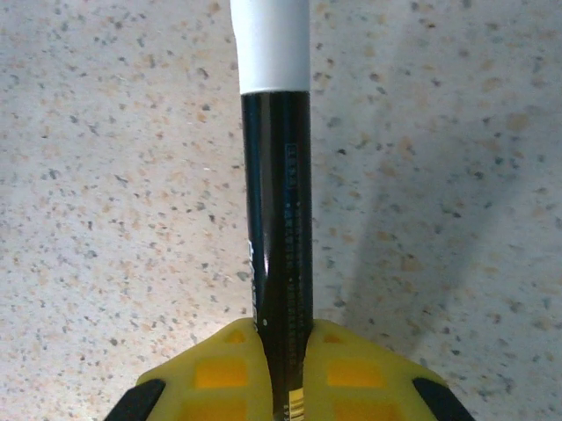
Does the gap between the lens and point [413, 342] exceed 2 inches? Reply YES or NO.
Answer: YES.
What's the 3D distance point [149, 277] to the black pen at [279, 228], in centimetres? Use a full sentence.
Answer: The direct distance between point [149, 277] and the black pen at [279, 228] works out to 8 centimetres.
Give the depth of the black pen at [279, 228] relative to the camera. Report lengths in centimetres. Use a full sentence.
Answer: The distance between the lens and the black pen at [279, 228] is 7 centimetres.
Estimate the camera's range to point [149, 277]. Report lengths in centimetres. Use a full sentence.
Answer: The estimated depth of point [149, 277] from the camera is 13 centimetres.
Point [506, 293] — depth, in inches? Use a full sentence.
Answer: Point [506, 293] is at a depth of 3 inches.
